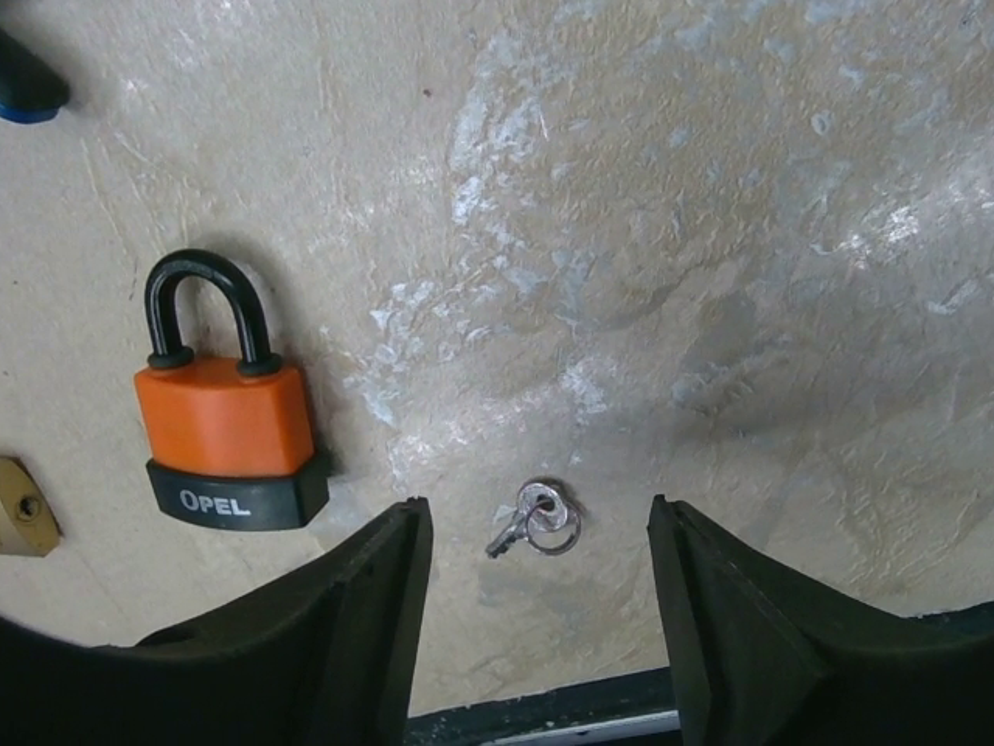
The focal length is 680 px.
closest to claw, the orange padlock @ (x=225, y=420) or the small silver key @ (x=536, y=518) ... the small silver key
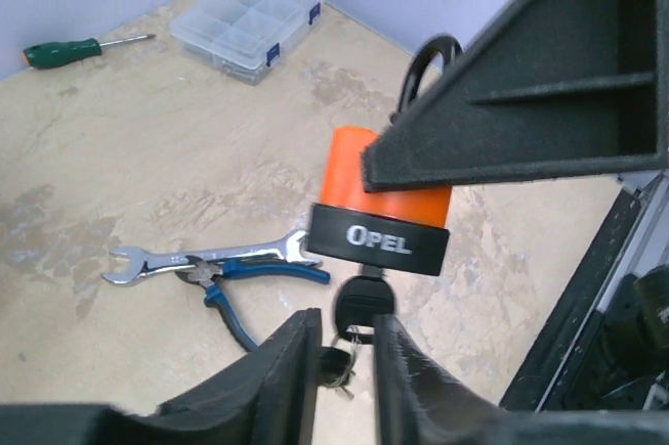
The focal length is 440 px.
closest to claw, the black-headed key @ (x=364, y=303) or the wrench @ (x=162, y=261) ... the black-headed key
